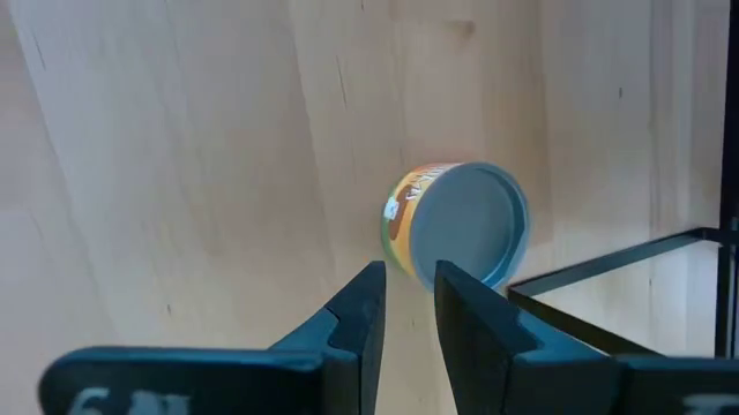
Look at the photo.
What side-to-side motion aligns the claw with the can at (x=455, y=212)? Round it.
right by 3 centimeters
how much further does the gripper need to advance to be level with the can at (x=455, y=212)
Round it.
roughly 6 centimeters
